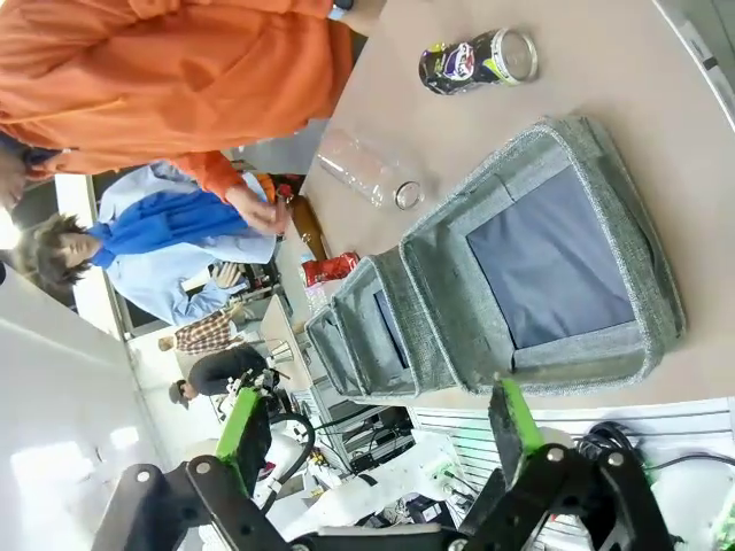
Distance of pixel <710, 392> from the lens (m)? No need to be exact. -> Approx. 0.28m.
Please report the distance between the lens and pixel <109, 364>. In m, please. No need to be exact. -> Approx. 4.10m.
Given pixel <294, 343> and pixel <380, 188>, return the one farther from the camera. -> Pixel <294, 343>.
